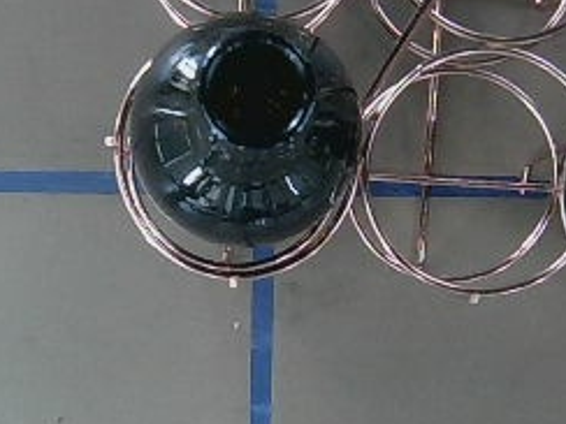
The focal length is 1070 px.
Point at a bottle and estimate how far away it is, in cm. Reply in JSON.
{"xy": [242, 121], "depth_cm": 23.1}
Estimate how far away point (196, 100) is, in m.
0.233
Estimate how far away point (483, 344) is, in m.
0.497
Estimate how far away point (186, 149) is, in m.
0.312
